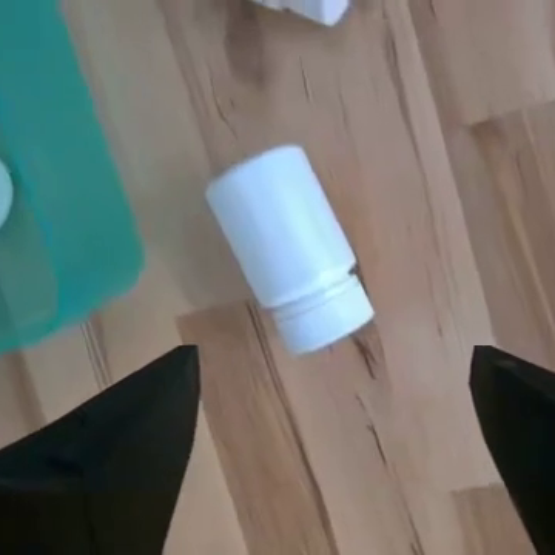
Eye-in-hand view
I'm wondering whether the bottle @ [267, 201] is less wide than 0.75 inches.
no

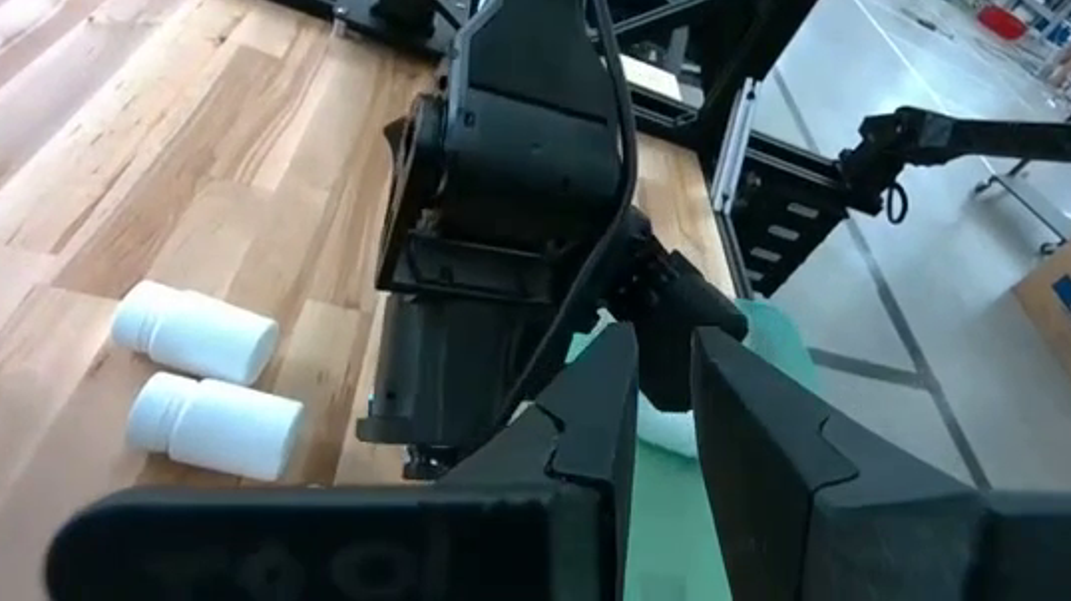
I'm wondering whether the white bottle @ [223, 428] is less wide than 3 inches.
yes

